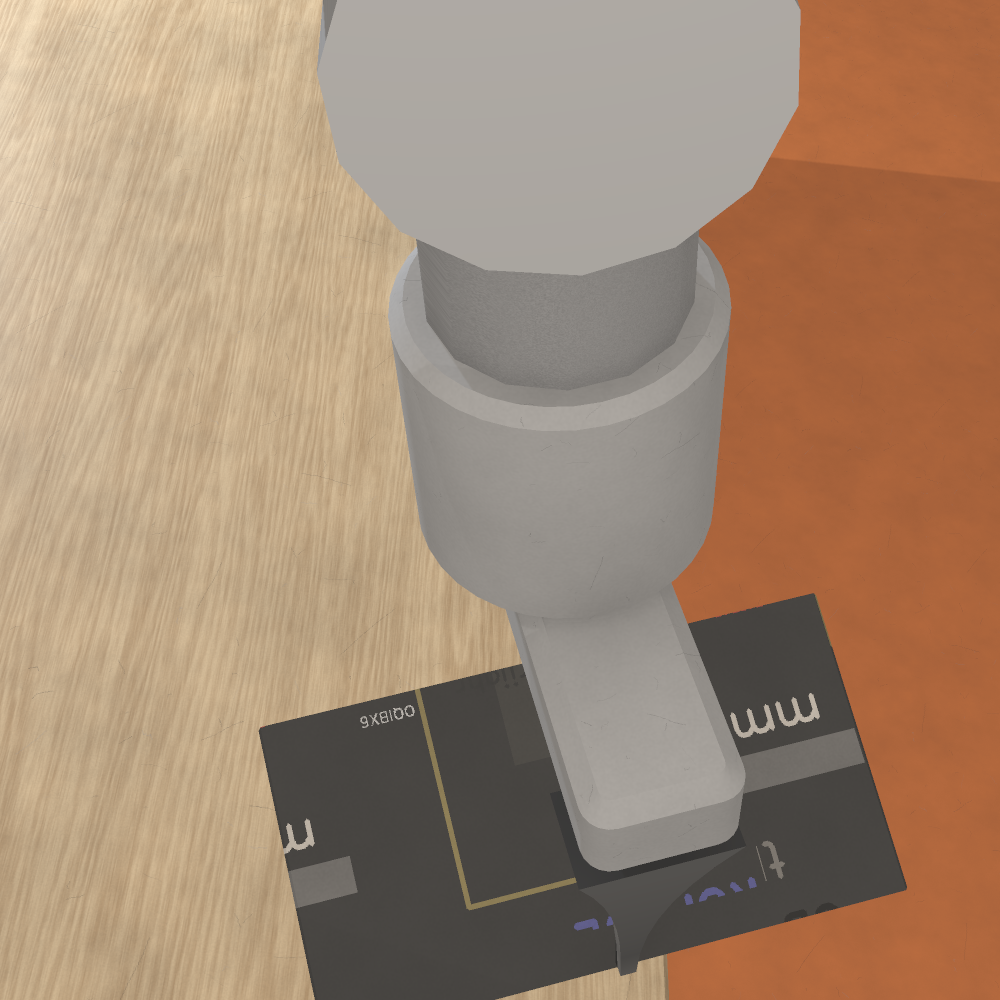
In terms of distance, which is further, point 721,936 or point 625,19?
point 721,936

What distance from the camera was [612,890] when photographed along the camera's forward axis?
33.1 cm

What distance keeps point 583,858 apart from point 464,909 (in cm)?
11.6

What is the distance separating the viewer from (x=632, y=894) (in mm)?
343

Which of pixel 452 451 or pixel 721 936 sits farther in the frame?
pixel 721 936

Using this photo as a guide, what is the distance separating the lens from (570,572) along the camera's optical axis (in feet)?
1.000

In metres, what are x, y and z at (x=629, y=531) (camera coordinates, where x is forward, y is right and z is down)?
(0.298, 0.025, 0.006)

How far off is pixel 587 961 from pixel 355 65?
291 mm

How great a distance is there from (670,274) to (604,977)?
40.6 centimetres

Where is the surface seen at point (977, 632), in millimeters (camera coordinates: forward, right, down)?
(1564, 485, 135)

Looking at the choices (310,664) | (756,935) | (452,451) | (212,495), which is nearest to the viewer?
(452,451)

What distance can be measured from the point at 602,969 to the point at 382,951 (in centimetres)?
6.1

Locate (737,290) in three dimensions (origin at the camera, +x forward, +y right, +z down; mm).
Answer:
(1887, 291, -257)

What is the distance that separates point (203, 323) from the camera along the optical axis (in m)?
0.824

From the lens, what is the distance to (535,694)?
329 millimetres

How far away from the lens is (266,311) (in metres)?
0.836

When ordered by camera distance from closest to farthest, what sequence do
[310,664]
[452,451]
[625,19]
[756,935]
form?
[625,19] < [452,451] < [310,664] < [756,935]

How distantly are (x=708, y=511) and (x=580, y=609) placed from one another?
34 mm

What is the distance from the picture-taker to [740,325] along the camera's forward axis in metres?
1.843

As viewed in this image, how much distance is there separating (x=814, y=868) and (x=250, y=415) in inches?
17.11

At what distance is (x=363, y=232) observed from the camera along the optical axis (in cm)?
89.0

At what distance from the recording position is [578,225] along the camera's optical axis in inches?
8.96
